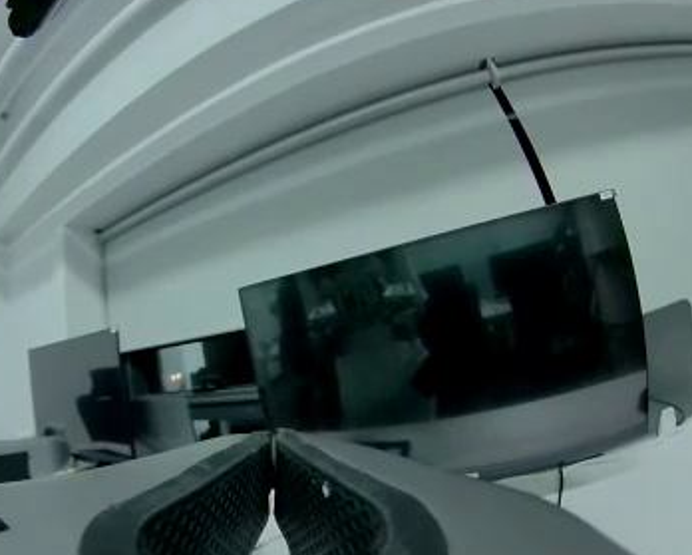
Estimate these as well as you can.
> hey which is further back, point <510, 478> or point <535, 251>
point <510, 478>
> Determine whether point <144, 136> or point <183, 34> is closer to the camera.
point <183, 34>
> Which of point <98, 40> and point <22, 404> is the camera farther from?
point <22, 404>
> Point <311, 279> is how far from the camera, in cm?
46.2
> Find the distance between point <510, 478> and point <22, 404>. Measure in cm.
209.4
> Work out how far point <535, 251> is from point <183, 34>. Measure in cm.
112.2
